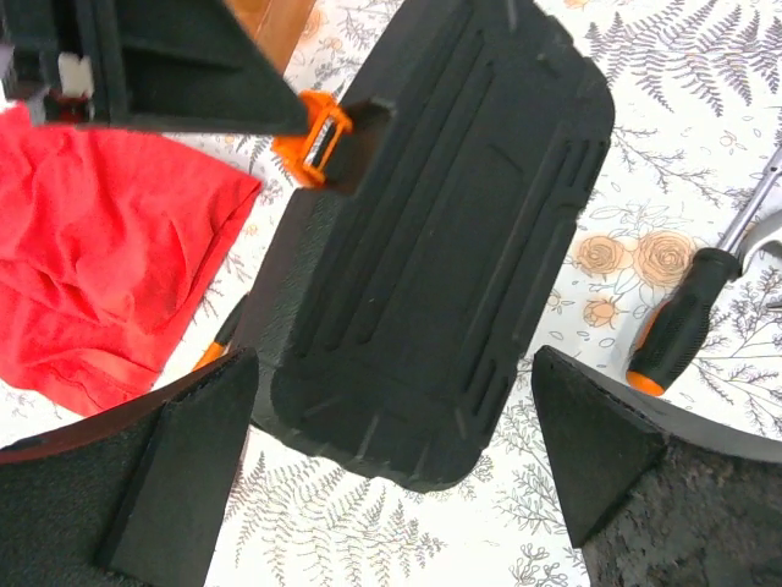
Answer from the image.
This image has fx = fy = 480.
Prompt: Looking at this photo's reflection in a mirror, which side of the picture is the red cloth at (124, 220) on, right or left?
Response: right

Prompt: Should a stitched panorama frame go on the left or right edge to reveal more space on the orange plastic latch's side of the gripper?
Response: left

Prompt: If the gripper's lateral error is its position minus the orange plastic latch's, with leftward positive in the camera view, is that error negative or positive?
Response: negative

